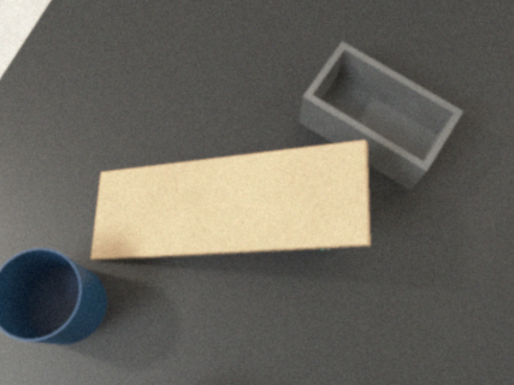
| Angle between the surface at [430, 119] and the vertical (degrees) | 0 |
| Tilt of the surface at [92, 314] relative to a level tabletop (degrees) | 89 |
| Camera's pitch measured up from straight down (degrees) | 16 |
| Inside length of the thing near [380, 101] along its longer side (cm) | 11.0 |
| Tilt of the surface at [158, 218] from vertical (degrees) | 66 |
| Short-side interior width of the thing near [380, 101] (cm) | 5.3 |
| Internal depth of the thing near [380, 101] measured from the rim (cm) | 5.0 |
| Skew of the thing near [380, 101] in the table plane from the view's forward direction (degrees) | 55 |
